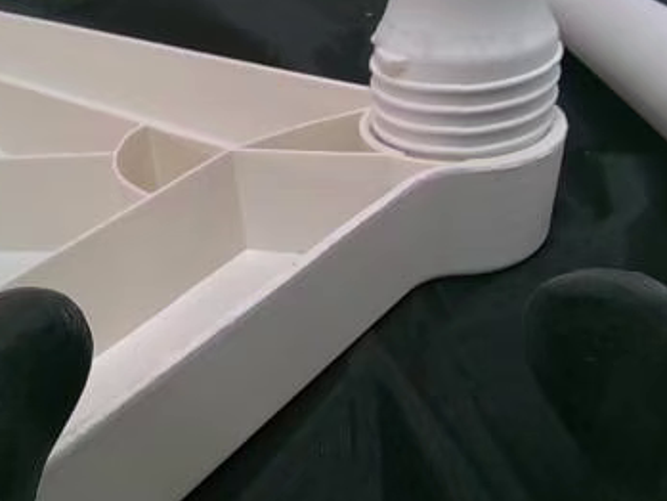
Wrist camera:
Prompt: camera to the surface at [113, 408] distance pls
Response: 11.7 cm

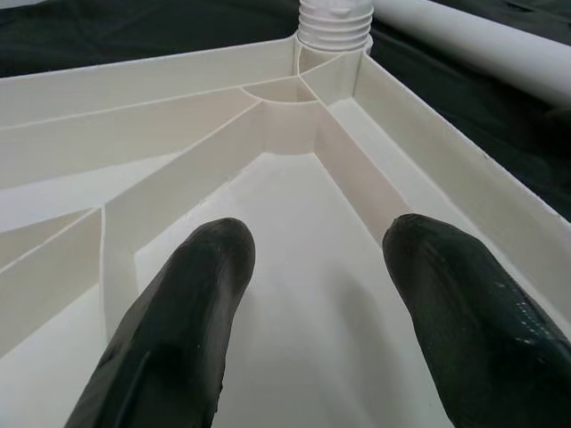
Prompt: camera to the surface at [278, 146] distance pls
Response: 20.5 cm

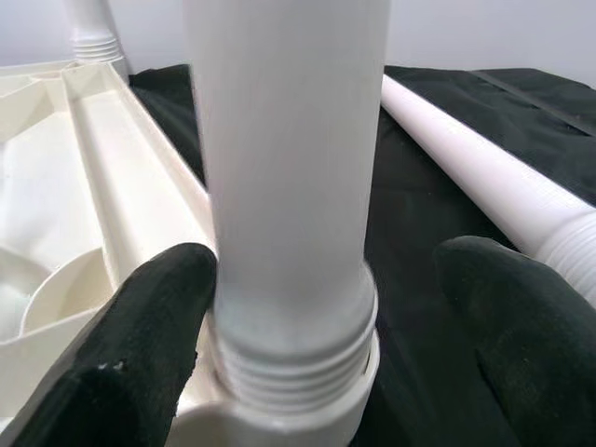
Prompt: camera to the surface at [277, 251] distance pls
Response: 7.7 cm

